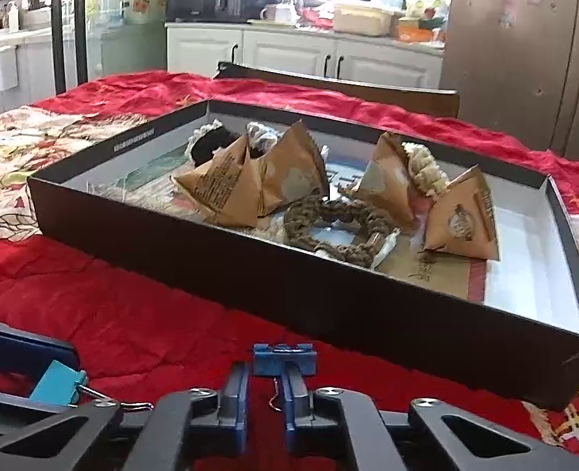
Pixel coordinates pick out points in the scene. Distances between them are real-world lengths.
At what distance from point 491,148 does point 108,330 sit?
17.66 inches

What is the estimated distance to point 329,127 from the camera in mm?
373

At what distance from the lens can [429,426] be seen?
0.078 m

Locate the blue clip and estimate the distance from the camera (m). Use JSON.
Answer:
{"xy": [284, 357], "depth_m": 0.140}

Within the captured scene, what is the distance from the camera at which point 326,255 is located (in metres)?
0.215

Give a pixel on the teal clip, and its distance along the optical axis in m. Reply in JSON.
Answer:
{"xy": [54, 379], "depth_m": 0.146}

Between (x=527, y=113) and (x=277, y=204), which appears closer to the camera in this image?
(x=277, y=204)

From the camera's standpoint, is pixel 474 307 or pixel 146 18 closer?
pixel 474 307

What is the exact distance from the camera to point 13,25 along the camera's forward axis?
275.2cm

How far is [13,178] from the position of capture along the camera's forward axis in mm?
328

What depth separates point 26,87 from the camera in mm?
2315

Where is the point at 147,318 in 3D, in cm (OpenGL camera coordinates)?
(-6.6, -3.8, -19.7)

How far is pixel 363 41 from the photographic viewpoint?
5.390 feet

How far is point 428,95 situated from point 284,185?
0.543 meters

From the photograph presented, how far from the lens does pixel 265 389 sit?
0.156 meters

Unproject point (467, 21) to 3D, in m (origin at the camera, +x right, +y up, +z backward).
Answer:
(0.537, 0.646, -1.136)

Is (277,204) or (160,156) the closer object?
(277,204)

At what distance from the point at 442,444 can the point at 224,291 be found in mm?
147

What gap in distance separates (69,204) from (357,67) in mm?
1665
